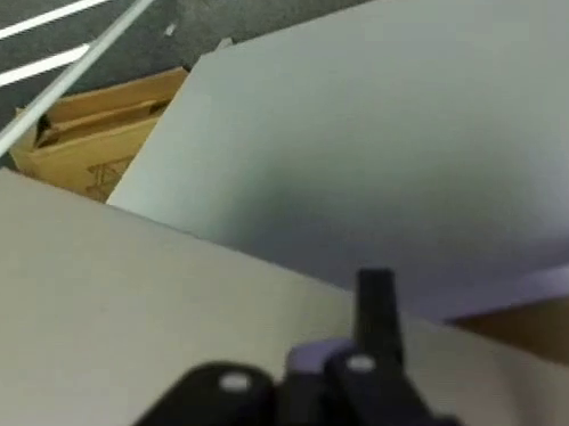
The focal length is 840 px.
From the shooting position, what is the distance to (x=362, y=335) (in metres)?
0.14

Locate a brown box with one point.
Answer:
(96, 144)

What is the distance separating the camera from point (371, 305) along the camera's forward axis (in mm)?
148

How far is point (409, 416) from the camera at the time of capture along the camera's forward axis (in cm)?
10.6

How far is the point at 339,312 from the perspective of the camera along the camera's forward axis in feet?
0.71

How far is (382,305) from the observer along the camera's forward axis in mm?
148

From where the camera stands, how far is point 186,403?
0.11 m
